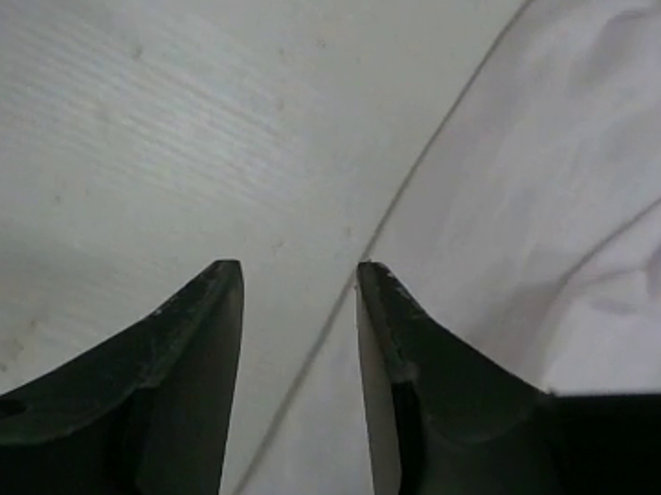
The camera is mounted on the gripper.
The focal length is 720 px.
From the camera's viewpoint, the closer of the spot at (61, 145) and the spot at (452, 286) is the spot at (61, 145).
In camera coordinates, the spot at (518, 189) has a depth of 12 inches.
The segment joining the spot at (586, 378) and the spot at (518, 189) has a length of 4 inches.
The spot at (586, 378) lies at roughly 14 inches from the camera.
Relative to the camera, the spot at (347, 35) sits at a depth of 9 inches.
Of the spot at (166, 479) and the spot at (33, 99), the one sitting further away is the spot at (33, 99).
The vector from the spot at (347, 35) to the spot at (61, 145) has a length of 4 inches.
The actual distance between the spot at (166, 479) and the spot at (33, 99) is close to 5 inches.
